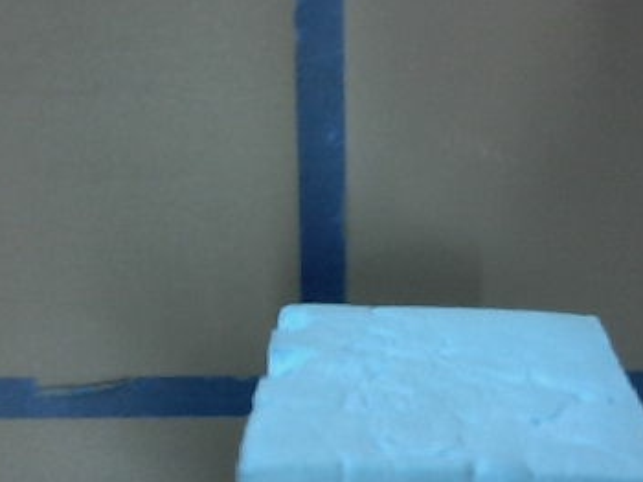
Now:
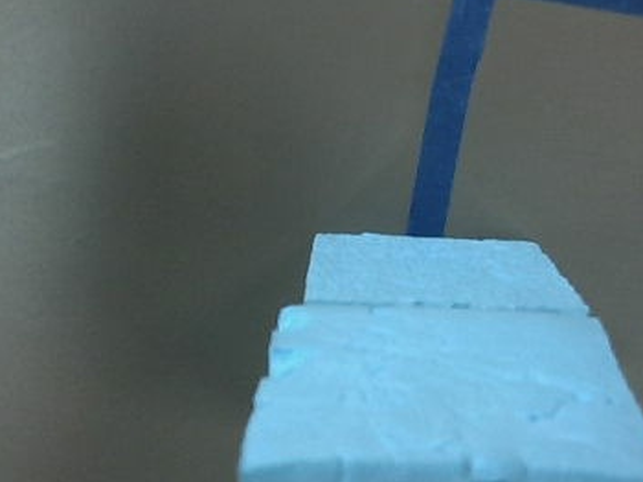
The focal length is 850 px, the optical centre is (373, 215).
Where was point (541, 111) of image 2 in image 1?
out of view
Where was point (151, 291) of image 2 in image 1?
out of view
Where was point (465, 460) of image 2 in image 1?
moved
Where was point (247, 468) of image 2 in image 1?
moved
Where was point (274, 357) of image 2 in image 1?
moved
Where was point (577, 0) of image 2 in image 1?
out of view
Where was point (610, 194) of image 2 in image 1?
out of view
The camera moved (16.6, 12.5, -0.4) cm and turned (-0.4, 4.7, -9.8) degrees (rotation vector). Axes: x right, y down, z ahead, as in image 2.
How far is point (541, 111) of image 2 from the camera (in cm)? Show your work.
Same point in image 1: out of view, so can't triangulate
Estimated depth ≈ 21.7 cm
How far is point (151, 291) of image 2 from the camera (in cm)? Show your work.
Same point in image 1: out of view, so can't triangulate
Estimated depth ≈ 22.5 cm
